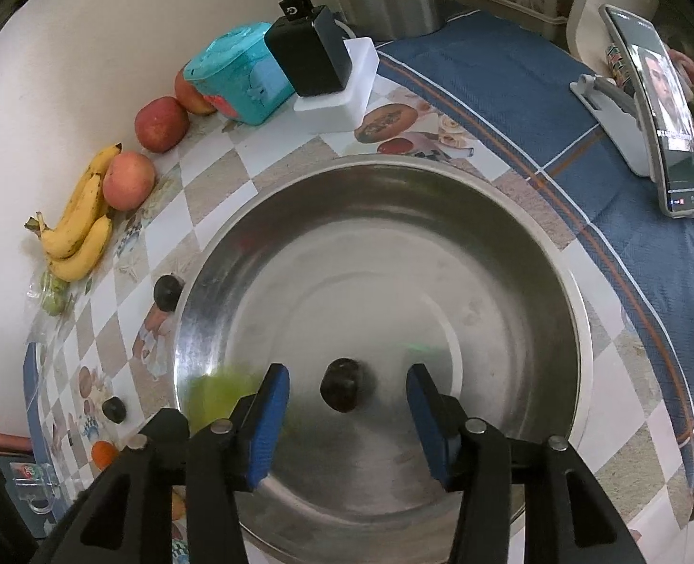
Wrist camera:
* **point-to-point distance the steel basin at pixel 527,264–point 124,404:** 34.3 cm
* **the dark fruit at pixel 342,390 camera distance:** 13.7 cm
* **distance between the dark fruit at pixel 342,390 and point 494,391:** 7.9 cm
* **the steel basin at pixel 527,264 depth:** 12.2 cm
